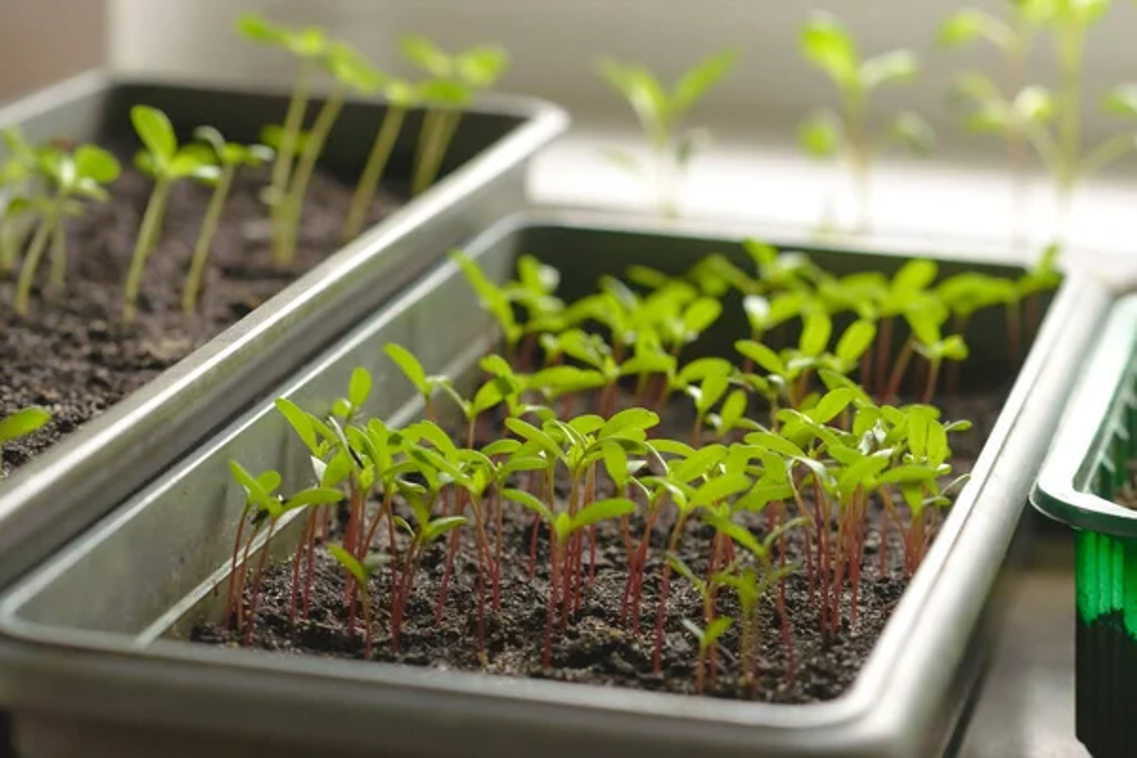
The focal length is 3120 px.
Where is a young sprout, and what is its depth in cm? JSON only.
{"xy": [298, 99], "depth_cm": 82.0}
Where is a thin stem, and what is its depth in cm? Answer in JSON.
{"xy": [290, 139], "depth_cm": 78.2}
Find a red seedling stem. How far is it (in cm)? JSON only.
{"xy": [664, 595], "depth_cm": 57.9}
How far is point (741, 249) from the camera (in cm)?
76.0
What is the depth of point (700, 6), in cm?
92.4
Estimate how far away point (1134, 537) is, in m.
0.562
